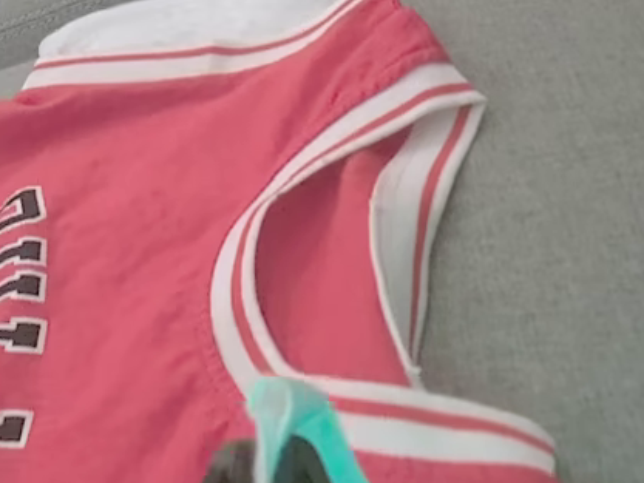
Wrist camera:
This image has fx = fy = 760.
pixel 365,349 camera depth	0.20 metres
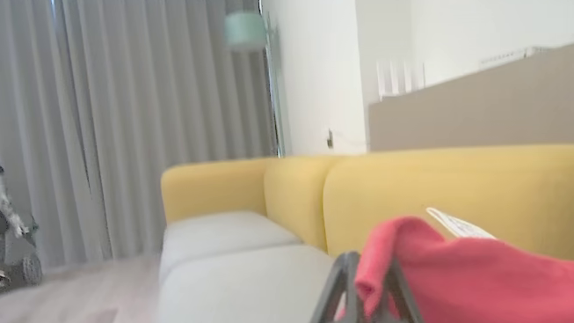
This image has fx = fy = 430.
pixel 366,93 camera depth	1.98 metres
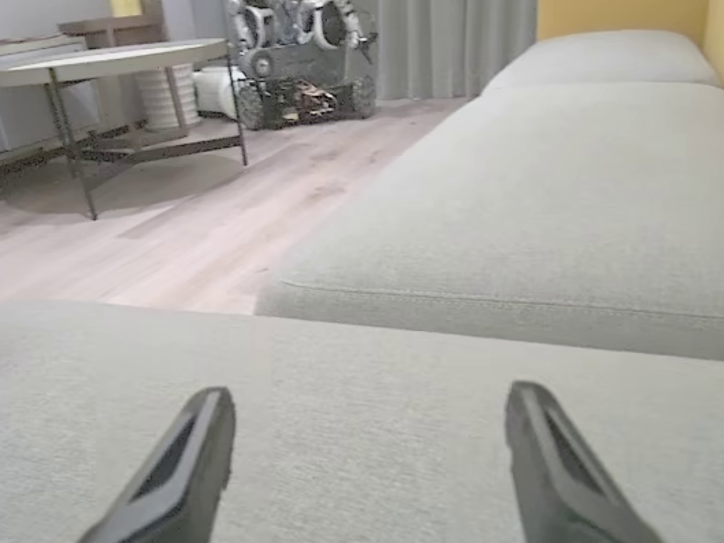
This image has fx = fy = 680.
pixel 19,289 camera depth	1.67 metres
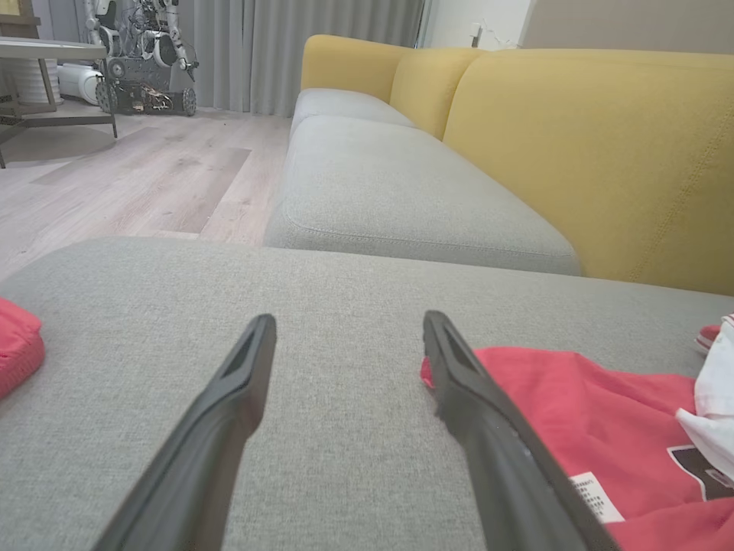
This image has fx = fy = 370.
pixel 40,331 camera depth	0.25 metres
